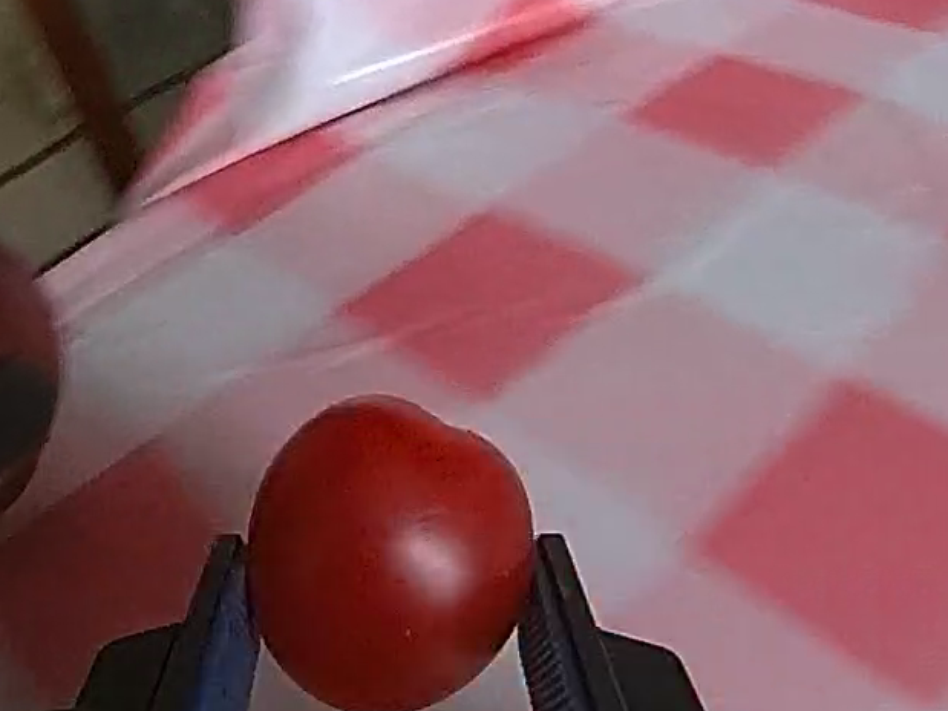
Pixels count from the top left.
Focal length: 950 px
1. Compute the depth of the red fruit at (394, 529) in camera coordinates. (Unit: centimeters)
10.4
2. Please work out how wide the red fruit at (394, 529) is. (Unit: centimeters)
3.4
